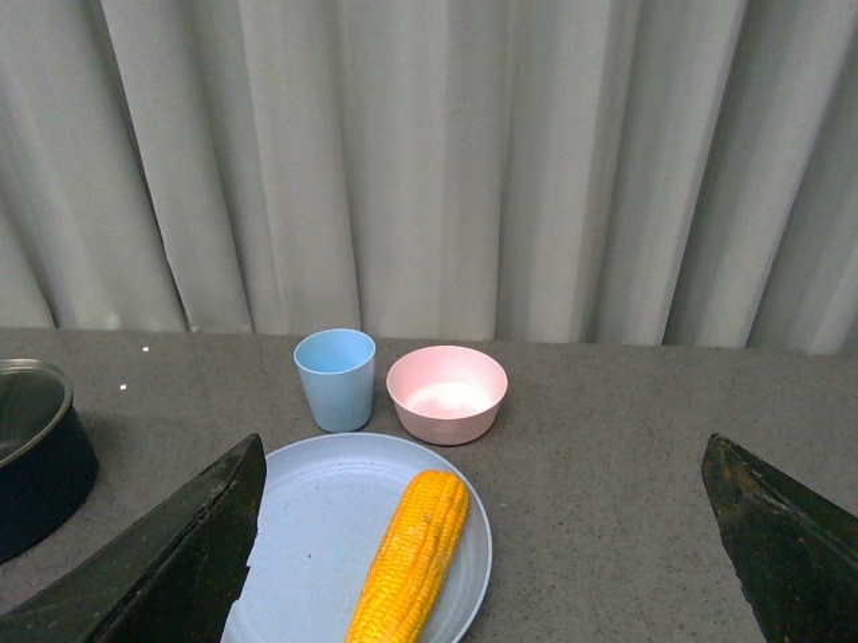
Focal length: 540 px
Suppose a radar at the camera lens pinged once. Would the echo off the corn arrive after the echo off the blue cup?
[A] yes [B] no

B

If the camera were focused on the blue cup, would switching to the corn mean focusing farther away?
[A] no [B] yes

A

